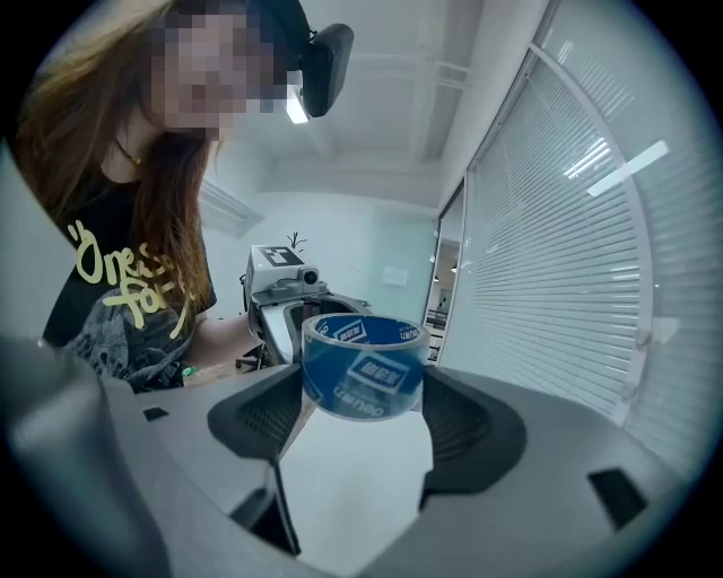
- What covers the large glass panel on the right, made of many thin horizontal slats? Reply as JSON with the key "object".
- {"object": "window blinds"}
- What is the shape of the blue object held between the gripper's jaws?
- A round ring
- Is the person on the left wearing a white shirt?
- No, it's black
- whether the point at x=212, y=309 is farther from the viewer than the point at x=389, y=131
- yep
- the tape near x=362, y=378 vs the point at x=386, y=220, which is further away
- the point at x=386, y=220
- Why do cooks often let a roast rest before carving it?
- Resting helps the meat hold on to its juices when it is cut.
